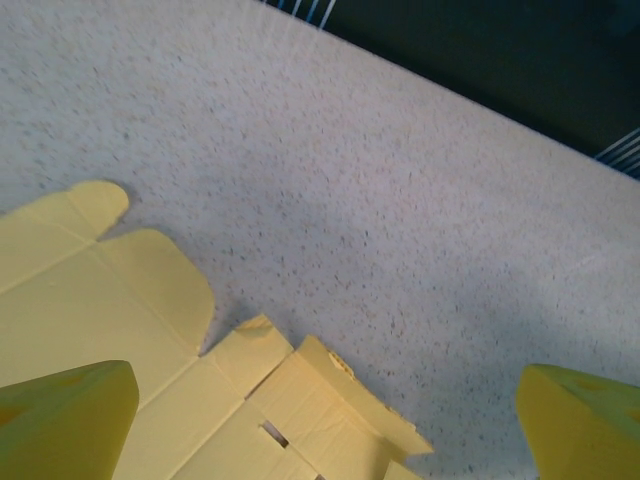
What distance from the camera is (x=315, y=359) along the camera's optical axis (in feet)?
0.83

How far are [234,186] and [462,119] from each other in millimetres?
339

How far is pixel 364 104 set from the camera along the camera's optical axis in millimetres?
436

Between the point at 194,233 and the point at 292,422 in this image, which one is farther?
the point at 194,233

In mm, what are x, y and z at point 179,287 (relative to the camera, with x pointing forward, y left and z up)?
(248, 90, -31)

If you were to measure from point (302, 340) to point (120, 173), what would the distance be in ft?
0.59

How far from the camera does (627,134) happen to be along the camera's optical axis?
599 millimetres

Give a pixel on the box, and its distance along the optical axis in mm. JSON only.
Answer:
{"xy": [131, 331], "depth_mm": 237}

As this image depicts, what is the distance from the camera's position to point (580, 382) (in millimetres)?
77

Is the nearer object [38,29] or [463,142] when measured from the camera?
[38,29]

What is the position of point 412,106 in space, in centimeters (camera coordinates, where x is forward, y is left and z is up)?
(47.3, -11.3, 16.2)

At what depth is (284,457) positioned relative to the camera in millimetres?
236

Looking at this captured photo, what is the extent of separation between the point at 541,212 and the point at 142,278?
461 mm

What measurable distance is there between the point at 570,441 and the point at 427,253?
0.30 metres

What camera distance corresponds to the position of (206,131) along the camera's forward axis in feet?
1.08

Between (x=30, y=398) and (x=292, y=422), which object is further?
(x=292, y=422)

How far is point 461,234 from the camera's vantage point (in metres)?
0.40

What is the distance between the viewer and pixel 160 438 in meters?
0.22
